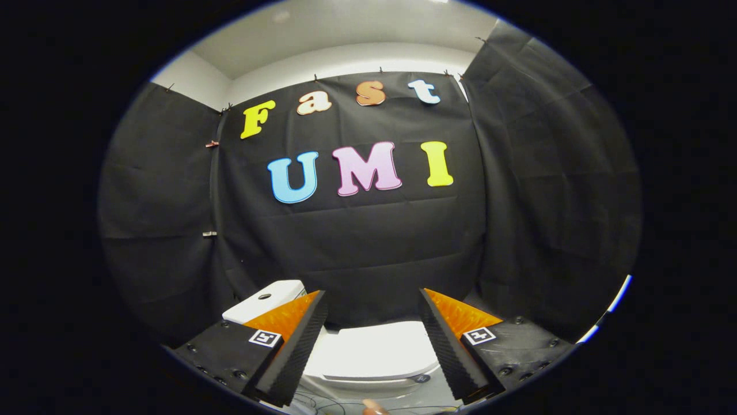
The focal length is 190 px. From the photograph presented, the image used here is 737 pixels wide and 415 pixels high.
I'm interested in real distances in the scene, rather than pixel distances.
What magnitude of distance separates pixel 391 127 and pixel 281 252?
1.05 meters

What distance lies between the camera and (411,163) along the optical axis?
1.00 meters

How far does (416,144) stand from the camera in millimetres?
1014

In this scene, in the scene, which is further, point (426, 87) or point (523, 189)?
point (426, 87)

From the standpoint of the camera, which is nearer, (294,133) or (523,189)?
(523,189)

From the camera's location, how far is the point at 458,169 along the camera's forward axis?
1.00m

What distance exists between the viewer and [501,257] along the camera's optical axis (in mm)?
876

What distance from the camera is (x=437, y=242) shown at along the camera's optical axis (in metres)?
0.98

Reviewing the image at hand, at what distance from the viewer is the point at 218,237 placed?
2.977 feet

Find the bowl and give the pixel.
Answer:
[368, 385]

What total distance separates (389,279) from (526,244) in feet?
2.52

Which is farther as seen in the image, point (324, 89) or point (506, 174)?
point (324, 89)

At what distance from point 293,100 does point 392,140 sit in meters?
0.87

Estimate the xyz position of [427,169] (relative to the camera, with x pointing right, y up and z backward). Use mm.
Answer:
(302, 297, -1001)

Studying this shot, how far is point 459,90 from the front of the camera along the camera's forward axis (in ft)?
3.37

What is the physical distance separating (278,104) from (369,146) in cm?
88.3

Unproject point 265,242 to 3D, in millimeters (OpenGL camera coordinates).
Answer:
(-619, -178, -950)

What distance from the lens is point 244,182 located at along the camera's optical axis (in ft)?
3.17
